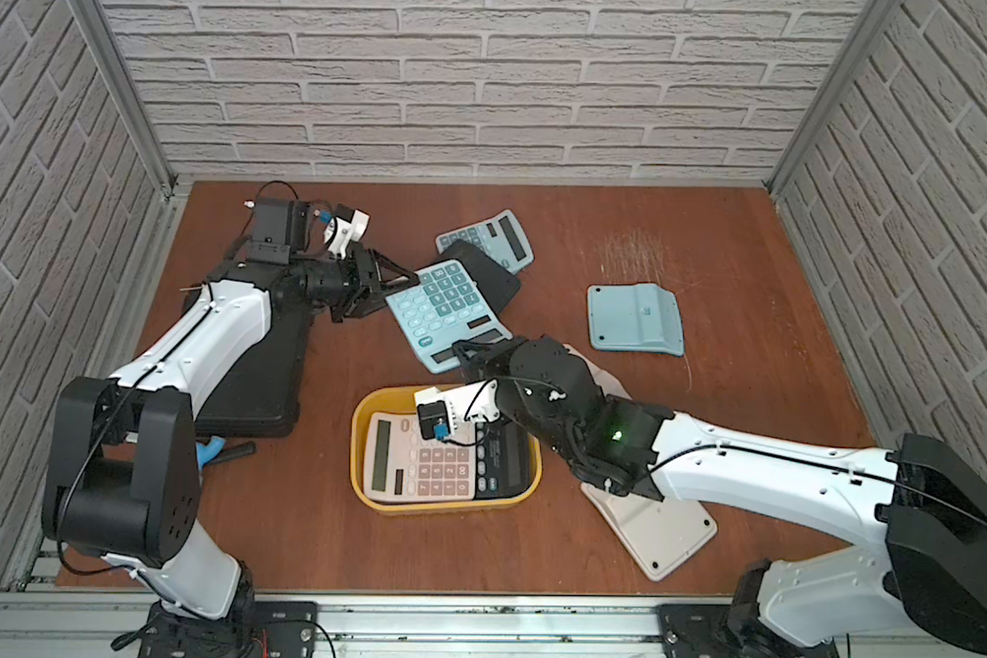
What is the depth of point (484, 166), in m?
1.240
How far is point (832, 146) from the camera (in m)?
1.108
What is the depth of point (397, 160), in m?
1.238
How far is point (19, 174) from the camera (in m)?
0.836
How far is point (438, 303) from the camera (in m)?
0.831
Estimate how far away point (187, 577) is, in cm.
54.7
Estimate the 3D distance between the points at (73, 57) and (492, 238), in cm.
71.2
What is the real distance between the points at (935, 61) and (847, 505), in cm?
71.9
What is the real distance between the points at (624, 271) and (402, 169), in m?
0.456
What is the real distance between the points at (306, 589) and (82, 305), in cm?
54.7
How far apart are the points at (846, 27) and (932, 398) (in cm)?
56.9
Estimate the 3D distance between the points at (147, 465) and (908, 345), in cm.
99.9
